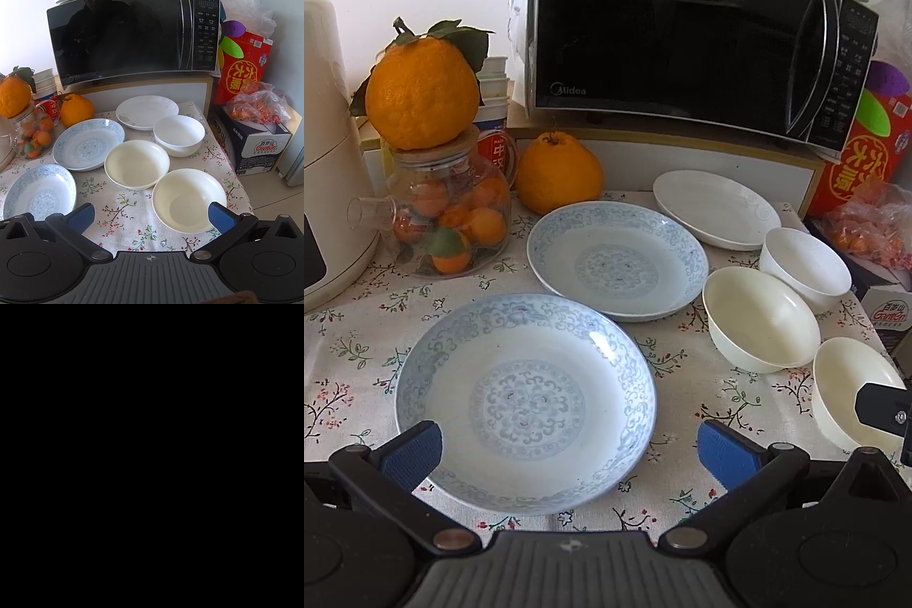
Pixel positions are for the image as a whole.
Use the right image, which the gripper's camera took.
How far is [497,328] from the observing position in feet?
1.033

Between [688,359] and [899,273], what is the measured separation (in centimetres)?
65.5

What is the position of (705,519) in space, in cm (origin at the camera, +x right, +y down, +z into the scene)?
(1.9, 4.0, 6.4)

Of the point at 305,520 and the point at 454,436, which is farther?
the point at 454,436

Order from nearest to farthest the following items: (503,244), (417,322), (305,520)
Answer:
(305,520)
(417,322)
(503,244)

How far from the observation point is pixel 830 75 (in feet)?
1.341

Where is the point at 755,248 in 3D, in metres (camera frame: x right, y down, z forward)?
(0.177, -0.068, 0.446)

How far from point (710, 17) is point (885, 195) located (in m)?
0.516

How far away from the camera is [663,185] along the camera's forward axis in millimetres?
511

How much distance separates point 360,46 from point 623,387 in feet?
2.411

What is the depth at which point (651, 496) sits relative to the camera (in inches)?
9.56

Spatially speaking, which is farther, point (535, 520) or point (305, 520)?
point (535, 520)

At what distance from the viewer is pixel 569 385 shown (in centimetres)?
29.4

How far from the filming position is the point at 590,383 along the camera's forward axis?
0.979 feet

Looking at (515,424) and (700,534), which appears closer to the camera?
(700,534)

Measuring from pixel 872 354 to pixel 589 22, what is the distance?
44.2cm

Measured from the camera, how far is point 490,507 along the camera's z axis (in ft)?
0.655

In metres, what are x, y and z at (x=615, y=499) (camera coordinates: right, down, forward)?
(0.007, 0.129, 0.240)

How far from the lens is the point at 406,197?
1.027 ft

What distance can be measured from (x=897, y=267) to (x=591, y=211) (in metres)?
0.670

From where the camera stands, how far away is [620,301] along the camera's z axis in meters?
0.366

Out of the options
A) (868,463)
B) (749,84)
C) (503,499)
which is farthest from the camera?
(749,84)

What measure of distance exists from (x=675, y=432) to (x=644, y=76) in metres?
0.382
